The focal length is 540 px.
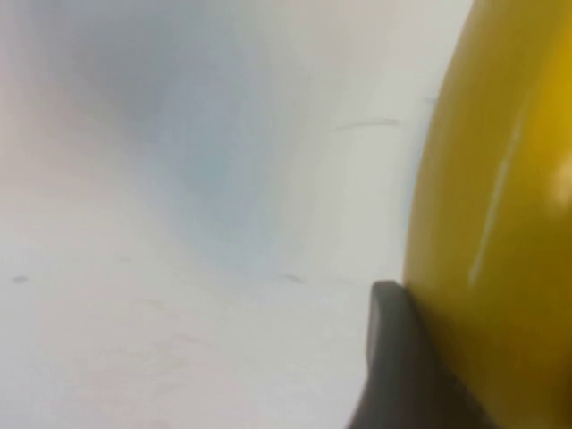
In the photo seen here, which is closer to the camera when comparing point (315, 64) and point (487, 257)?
point (487, 257)

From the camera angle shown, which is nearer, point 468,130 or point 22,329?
point 468,130

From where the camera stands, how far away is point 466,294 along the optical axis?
0.299 feet

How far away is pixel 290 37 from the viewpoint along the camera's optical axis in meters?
0.206

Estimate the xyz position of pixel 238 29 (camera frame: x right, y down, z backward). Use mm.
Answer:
(-15, -73, -206)

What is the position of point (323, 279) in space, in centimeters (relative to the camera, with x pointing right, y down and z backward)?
(1.8, 2.4, -21.6)

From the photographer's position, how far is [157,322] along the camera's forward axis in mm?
222

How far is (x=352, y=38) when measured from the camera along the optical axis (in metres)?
0.205

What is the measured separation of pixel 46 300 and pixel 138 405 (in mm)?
58

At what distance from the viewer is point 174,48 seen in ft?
0.682

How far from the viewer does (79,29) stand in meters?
0.209

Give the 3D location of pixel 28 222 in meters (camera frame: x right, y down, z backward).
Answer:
(-0.102, 0.001, -0.220)

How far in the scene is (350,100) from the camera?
0.682 feet

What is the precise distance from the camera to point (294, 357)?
221mm

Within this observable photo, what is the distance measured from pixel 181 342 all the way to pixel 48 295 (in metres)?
0.058

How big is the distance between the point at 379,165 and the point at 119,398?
0.144 m

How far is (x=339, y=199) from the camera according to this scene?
0.697 ft

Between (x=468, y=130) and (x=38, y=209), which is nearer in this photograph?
(x=468, y=130)

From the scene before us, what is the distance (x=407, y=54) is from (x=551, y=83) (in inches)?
5.22

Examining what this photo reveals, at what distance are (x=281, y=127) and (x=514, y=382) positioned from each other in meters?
0.139

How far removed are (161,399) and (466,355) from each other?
0.539 feet
